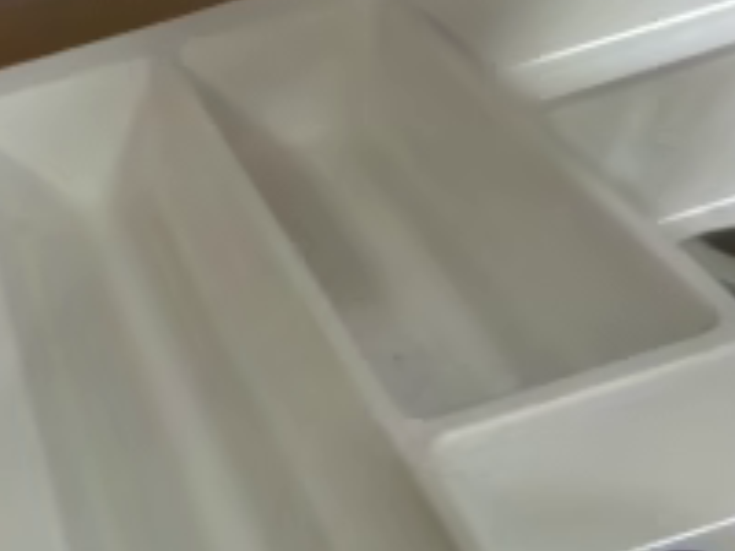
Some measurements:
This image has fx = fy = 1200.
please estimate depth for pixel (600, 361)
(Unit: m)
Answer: 0.333 m or so.
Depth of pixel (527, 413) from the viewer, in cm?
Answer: It's roughly 27.8 cm from the lens.
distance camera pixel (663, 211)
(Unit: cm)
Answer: 40.7 cm from the camera.
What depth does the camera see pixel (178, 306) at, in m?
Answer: Looks like 0.380 m.
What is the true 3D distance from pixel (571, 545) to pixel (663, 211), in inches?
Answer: I get 5.6 in.
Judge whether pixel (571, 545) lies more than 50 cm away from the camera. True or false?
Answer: false
